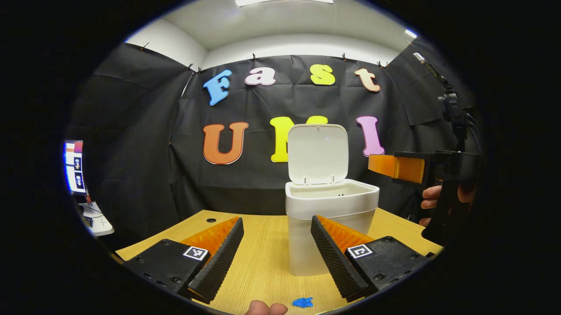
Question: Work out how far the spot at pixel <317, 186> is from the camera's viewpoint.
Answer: That's 377 mm.

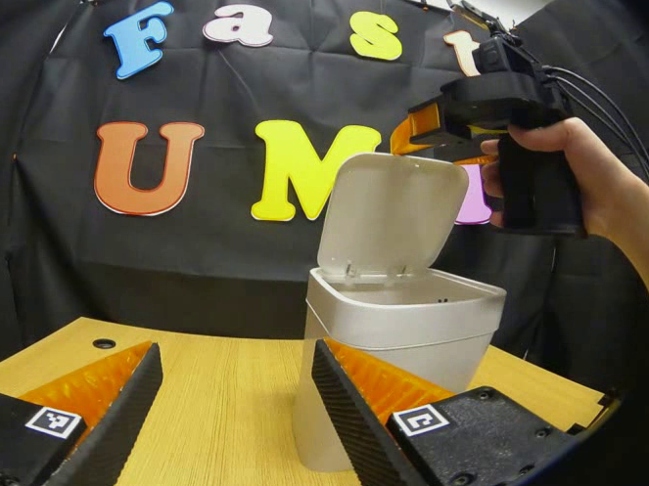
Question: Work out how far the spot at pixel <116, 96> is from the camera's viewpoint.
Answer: That's 623 mm.

